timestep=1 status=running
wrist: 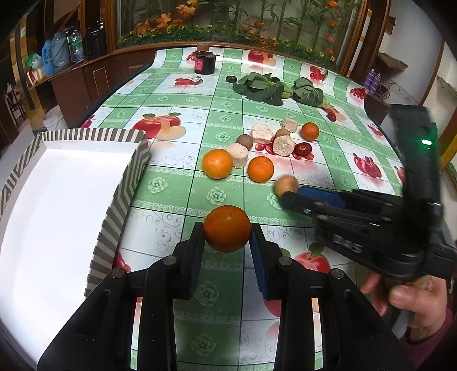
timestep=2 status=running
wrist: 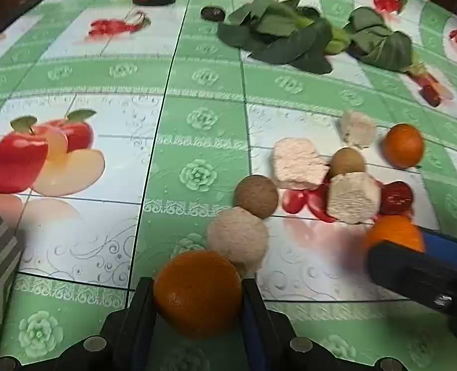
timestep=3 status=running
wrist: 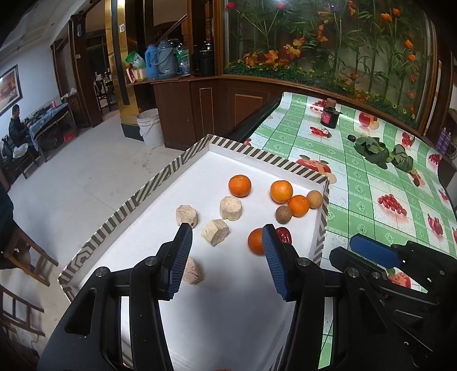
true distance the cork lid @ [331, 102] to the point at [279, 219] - 45 cm
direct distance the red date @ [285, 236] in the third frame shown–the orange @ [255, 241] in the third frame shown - 4 cm
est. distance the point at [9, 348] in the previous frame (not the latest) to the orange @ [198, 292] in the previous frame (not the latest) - 10 cm
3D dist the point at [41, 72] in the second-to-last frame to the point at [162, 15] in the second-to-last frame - 16 cm
